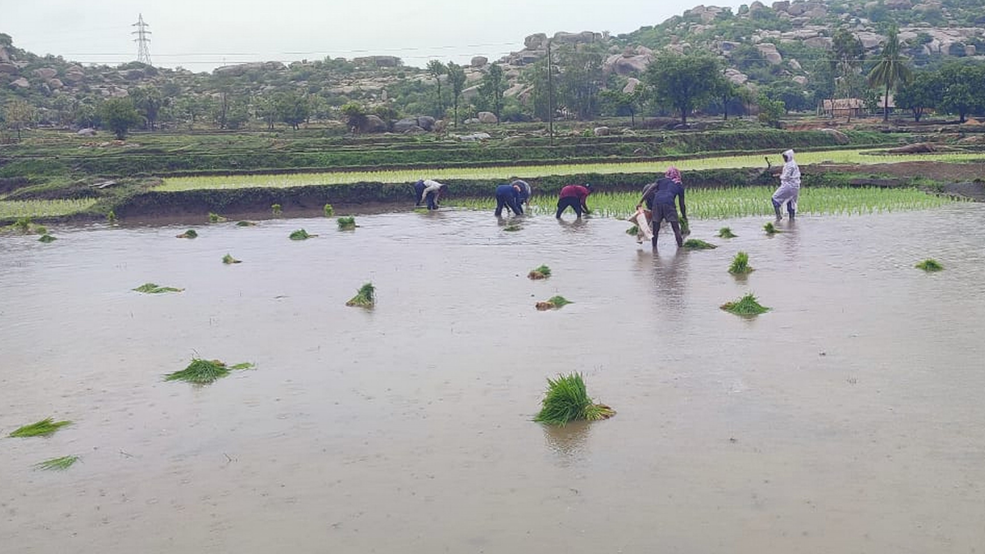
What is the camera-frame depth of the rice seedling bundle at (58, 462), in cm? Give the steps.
Edges: (36, 466), (79, 460)
Physical span parallel to the image plane ≈ 30.4 cm
Apparent span = √((79 - 36)² + (466 - 460)²) = 43 px
Focal length ≈ 1000 px
Depth = focal length · physical span / apparent span = 1000 · 30.4 / 43 = 707.0 cm
